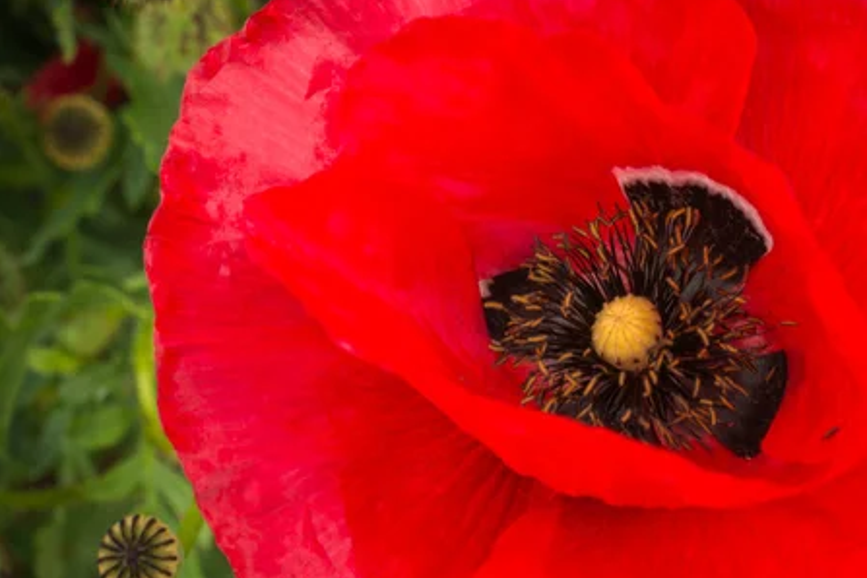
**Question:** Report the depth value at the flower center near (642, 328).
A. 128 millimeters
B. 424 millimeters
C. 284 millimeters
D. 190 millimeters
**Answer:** D. 190 millimeters

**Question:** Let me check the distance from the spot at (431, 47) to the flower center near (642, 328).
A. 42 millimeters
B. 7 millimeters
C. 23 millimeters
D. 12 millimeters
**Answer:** A. 42 millimeters

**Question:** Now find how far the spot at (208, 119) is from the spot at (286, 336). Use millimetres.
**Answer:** 20 millimeters.

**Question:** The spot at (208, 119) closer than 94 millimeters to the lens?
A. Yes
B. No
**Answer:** B. No

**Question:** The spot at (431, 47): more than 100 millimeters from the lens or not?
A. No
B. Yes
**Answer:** B. Yes

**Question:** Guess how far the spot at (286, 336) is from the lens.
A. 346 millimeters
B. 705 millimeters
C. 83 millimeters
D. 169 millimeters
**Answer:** D. 169 millimeters

